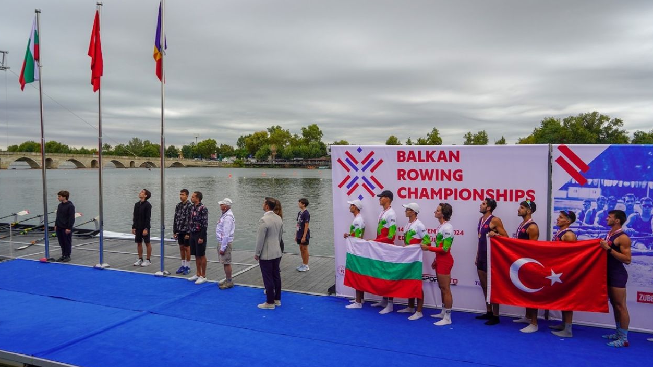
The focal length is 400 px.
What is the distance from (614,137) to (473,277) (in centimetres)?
7748

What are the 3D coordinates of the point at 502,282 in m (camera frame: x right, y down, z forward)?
(2.88, 1.62, 6.47)

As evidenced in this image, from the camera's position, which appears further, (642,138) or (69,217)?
(642,138)

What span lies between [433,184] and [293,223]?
20.8 metres

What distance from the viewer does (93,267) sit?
10566 millimetres

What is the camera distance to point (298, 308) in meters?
7.40

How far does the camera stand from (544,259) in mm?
6220

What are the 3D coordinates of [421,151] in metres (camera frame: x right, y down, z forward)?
(1.78, -0.60, 7.43)

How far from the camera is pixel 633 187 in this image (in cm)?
614

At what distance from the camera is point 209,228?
25395 millimetres

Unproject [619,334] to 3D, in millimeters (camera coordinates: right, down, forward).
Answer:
(4233, 2182, 5713)

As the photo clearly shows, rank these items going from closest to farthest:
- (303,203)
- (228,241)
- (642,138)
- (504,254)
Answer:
(504,254) → (228,241) → (303,203) → (642,138)

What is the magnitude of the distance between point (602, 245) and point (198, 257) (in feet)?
25.5

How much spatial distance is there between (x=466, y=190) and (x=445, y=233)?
1.04m

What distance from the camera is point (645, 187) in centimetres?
609

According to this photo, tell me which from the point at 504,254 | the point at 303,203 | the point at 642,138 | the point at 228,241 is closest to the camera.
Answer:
the point at 504,254

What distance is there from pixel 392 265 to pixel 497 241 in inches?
71.4

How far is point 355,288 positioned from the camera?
7.45m

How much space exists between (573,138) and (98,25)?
75714mm

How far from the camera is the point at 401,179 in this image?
7547 millimetres

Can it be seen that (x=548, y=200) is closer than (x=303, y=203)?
Yes

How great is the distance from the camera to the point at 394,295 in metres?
7.06

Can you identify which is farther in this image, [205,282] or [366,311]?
[205,282]
